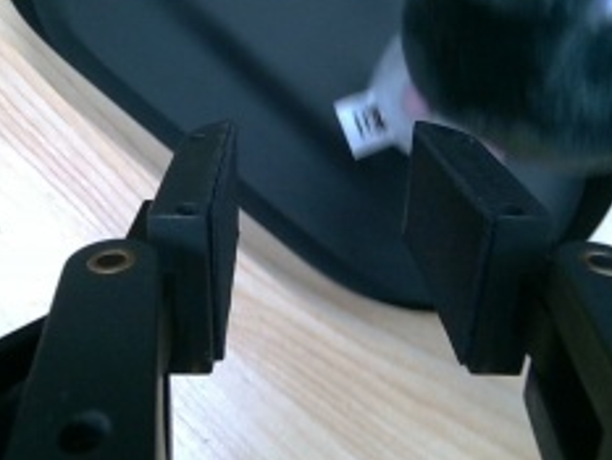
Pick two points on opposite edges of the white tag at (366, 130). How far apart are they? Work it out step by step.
Actual size ~ 2.7 cm
Opposite edges: (352, 94), (374, 150)
Size in pixels = sqrt((374 - 352)**2 + (150 - 94)**2) = 60 px
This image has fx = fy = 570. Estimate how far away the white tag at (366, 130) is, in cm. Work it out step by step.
Depth = focal length * actual size / size in pixels = 570 * 2.7 / 60 = 25.6 cm
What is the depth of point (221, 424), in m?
0.233
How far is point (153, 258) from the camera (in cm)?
7.2
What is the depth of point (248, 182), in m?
0.254
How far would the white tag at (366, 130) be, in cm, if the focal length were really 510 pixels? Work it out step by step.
Depth = focal length * actual size / size in pixels = 510 * 2.7 / 60 = 22.9 cm
